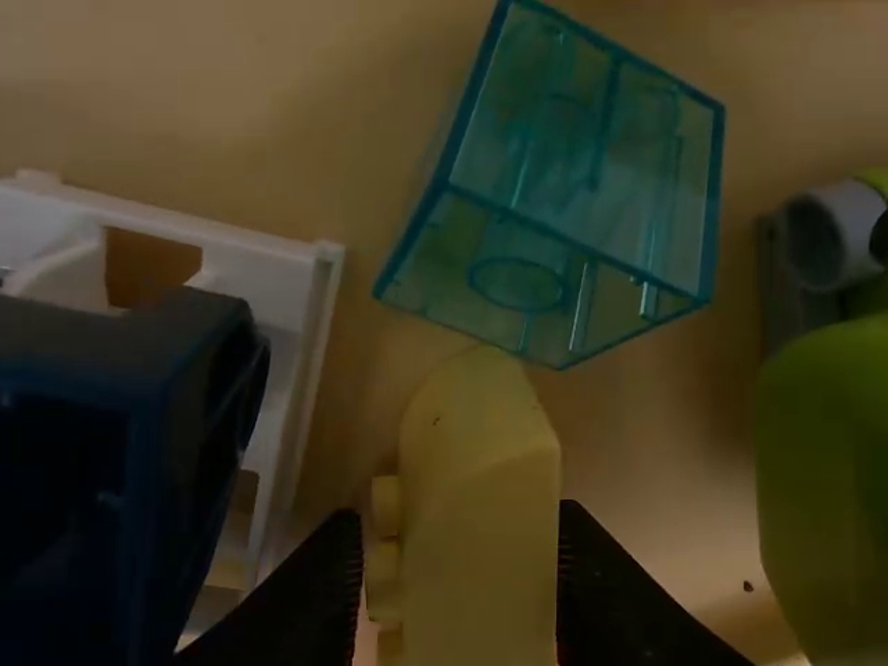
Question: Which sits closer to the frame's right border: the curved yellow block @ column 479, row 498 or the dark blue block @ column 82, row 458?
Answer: The curved yellow block

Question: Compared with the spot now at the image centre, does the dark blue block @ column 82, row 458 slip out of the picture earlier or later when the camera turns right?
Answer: Earlier

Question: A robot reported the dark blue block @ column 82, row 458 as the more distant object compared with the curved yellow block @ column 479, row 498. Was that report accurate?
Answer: No

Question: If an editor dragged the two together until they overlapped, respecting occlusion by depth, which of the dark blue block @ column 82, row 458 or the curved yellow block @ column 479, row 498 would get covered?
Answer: The curved yellow block

